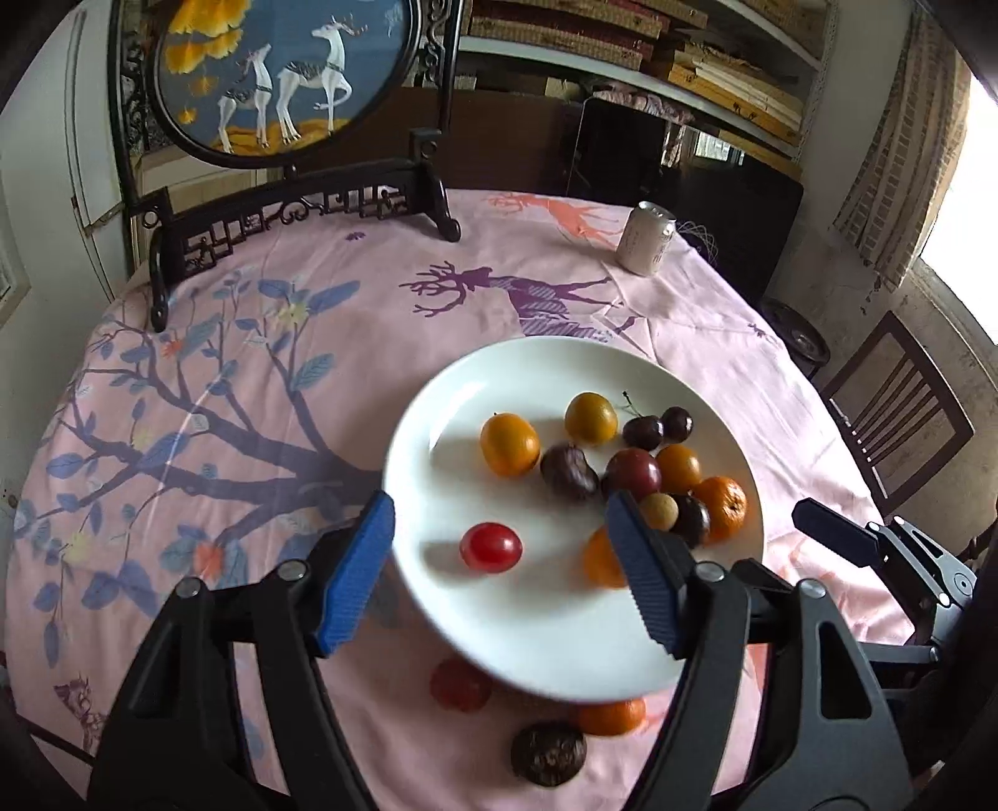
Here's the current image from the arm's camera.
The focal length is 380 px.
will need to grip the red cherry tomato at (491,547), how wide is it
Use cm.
Best guess: 3.3 cm.

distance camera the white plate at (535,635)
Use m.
Somewhere near 0.178 m.

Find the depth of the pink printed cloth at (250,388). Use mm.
That's 261 mm.

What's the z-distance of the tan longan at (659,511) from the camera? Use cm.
19.9 cm, roughly.

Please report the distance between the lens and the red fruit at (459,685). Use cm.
Around 14.3 cm.

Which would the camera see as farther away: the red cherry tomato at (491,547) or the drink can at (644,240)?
My answer is the drink can.

